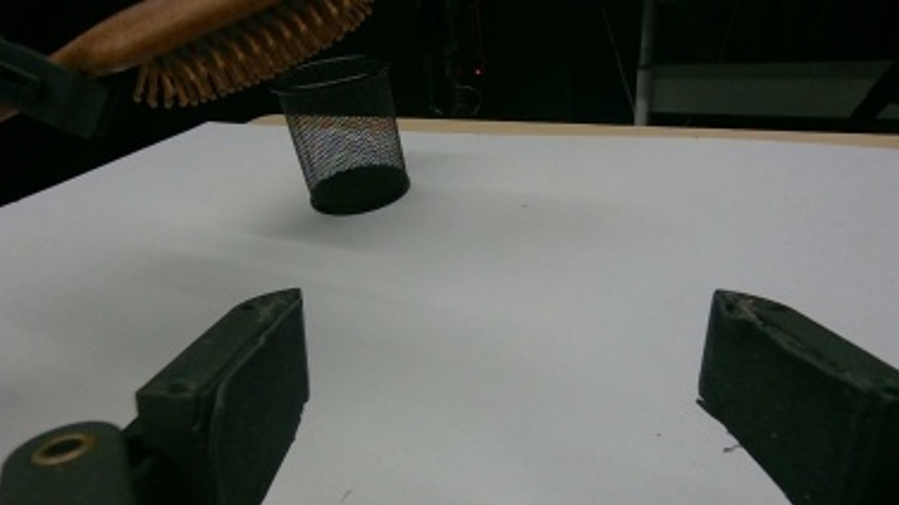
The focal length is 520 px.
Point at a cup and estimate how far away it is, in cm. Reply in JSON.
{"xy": [346, 136], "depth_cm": 36.7}
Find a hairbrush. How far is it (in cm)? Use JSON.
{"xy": [234, 41], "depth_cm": 21.0}
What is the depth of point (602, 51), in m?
1.83
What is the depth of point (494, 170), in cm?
43.4
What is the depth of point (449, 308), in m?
0.28
